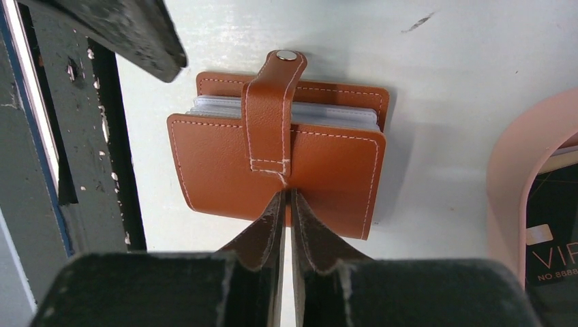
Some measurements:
<question>what is distance of the point at (x=18, y=234) to the camera
Answer in a sentence.</question>
<answer>The depth is 24.8cm.</answer>
<question>How far away does the point at (x=320, y=54) sit from the point where this was shot? Tell me briefly.</question>
<answer>Looks like 14.6cm.</answer>
<question>Which is further into the scene, the point at (x=61, y=182) or the point at (x=245, y=33)? Answer in a sentence.</question>
<answer>The more distant is the point at (x=61, y=182).</answer>
